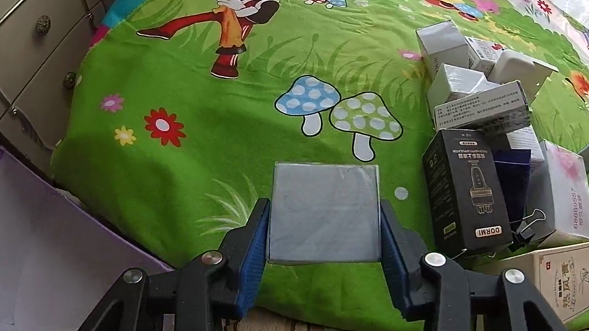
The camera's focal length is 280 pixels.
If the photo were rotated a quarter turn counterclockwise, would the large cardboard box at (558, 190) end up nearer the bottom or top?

top

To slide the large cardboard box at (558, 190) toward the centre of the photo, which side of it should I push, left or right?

right

